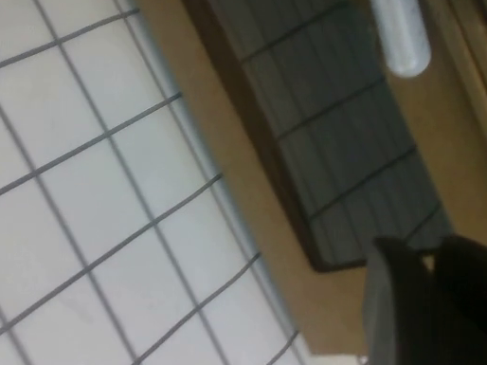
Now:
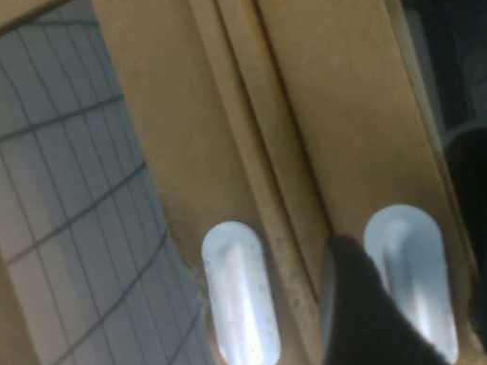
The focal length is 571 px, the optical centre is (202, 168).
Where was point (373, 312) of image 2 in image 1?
on the gripper
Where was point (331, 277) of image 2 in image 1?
on the gripper
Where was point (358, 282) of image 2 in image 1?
on the gripper
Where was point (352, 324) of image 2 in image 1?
on the gripper
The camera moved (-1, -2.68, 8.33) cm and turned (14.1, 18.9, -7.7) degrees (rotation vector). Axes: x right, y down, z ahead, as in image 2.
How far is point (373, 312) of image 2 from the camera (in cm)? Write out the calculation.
Match in image 1: it moves with the camera, so can't triangulate
Estimated depth ≈ 8.4 cm
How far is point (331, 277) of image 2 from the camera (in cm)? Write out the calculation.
Match in image 1: it moves with the camera, so can't triangulate
Estimated depth ≈ 10.6 cm
